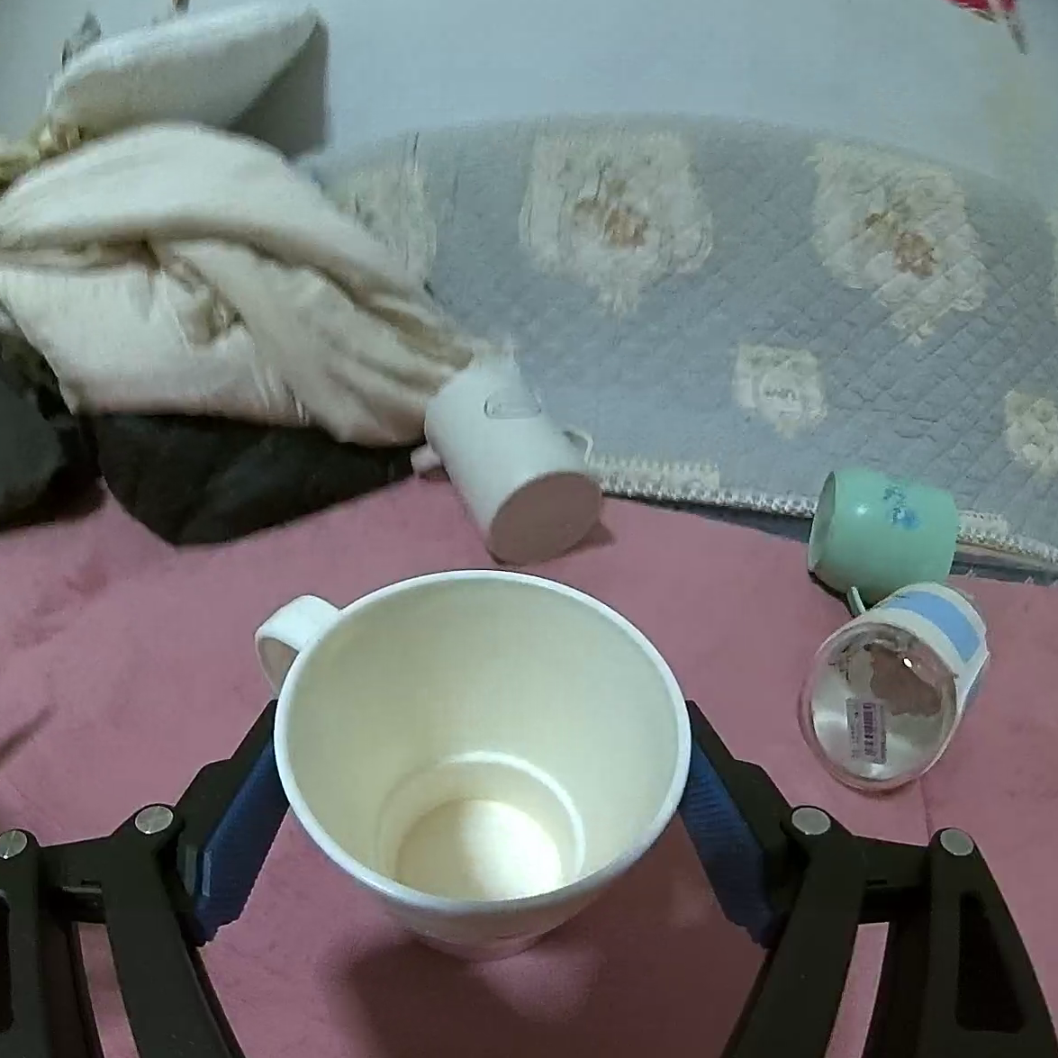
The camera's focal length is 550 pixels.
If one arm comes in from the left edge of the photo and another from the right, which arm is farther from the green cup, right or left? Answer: left
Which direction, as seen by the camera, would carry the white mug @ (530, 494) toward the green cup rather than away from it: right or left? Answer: right
